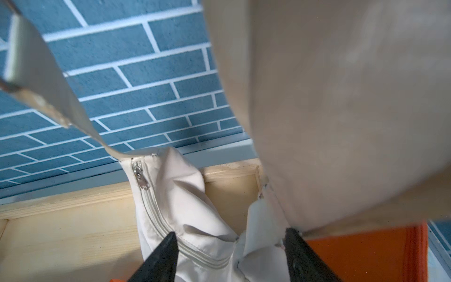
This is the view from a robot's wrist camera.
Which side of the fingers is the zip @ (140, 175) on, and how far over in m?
Left 0.101 metres.
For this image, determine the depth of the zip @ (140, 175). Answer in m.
0.181 metres.
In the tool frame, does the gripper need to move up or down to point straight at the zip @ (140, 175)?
Down.
